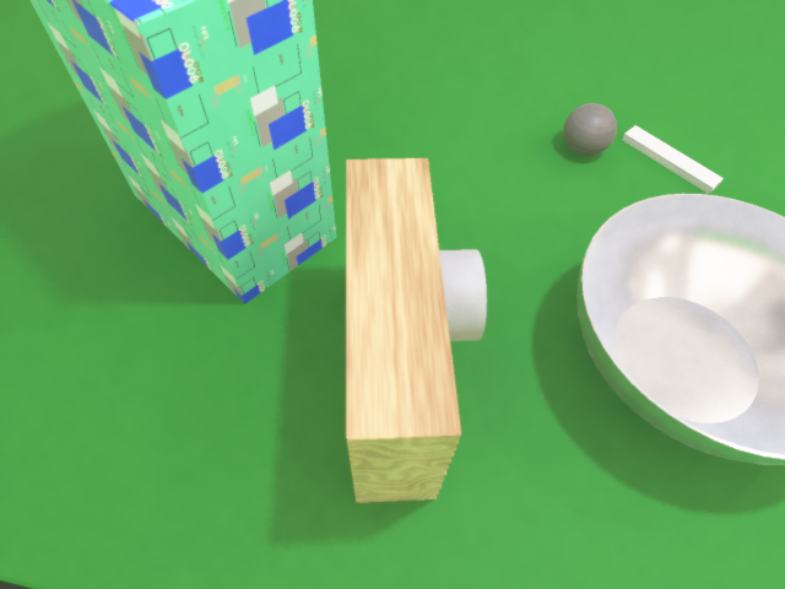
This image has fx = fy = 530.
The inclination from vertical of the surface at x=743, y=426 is 52 degrees.
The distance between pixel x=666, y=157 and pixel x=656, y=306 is 14.5 centimeters.
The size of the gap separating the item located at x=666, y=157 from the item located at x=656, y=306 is 8.5 centimeters.
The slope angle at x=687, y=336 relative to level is 0 degrees.
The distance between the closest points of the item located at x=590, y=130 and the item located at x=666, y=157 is 2.1 centimeters.
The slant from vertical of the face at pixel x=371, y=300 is 90 degrees.
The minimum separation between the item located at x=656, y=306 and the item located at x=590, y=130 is 9.5 centimeters.
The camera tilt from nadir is 34 degrees.
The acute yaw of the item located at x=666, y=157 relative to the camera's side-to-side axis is 49 degrees.
